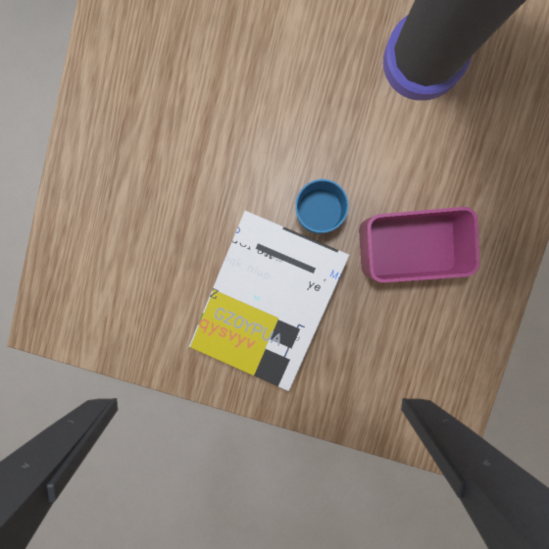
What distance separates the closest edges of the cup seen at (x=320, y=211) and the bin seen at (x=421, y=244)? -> ~2.3 cm
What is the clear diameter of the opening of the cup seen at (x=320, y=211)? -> ~5.1 cm
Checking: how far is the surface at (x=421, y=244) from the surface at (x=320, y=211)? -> ~12.2 cm
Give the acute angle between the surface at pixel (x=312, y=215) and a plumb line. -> ~90 deg
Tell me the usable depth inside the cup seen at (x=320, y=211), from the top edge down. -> ~4.9 cm
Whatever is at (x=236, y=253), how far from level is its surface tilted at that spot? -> ~0 deg
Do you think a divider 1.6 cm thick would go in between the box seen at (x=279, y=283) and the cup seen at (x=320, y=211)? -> No
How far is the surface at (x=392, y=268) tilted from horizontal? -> ~1 deg
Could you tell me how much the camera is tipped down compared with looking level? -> ~84 deg
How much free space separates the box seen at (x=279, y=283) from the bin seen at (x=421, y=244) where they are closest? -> ~2.1 cm
